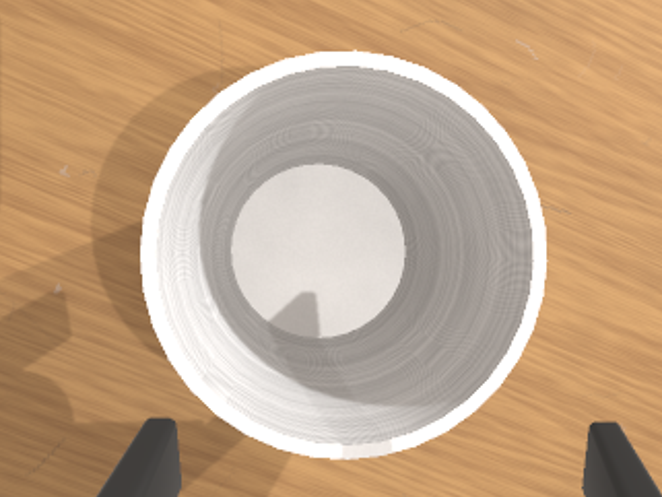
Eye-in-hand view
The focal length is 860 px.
Prompt: Report the point-to-point distance between the cup at pixel (343, 254) and the spot at (361, 135).
(A) 0.050 metres
(B) 0.030 metres
(C) 0.084 metres
Response: (A) 0.050 metres

Prompt: How far is the spot at (572, 401) from me, looking through this camera?
(A) 0.276 metres
(B) 0.544 metres
Response: (A) 0.276 metres

Prompt: Could you check if the spot at (44, 190) is closer to the camera than 0.12 metres?
(A) No
(B) Yes
Response: (A) No

Prompt: The spot at (361, 135) and the spot at (302, 234): which of them is farther from the lens?
(A) the spot at (302, 234)
(B) the spot at (361, 135)
Response: (A) the spot at (302, 234)

Prompt: If I'm looking through this camera, how far away is the cup at pixel (343, 254)?
(A) 0.629 metres
(B) 0.172 metres
(C) 0.408 metres
(D) 0.265 metres
Response: (D) 0.265 metres

